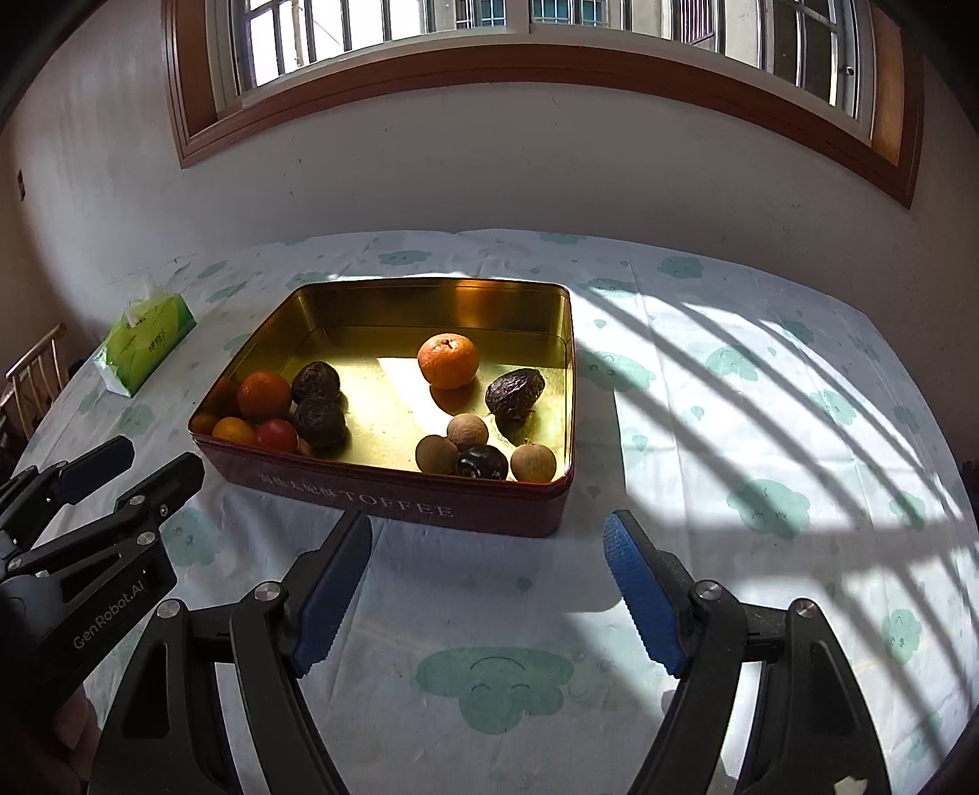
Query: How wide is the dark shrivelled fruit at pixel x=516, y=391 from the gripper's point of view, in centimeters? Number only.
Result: 3.8
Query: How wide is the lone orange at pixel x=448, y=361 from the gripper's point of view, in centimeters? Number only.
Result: 4.1
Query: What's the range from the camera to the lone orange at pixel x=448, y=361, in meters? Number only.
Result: 0.245
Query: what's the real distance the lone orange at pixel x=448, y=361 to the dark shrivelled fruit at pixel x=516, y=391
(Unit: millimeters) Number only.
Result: 51
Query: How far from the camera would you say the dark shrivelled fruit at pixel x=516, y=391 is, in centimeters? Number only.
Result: 22.6
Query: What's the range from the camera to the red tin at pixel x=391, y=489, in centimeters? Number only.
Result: 17.2
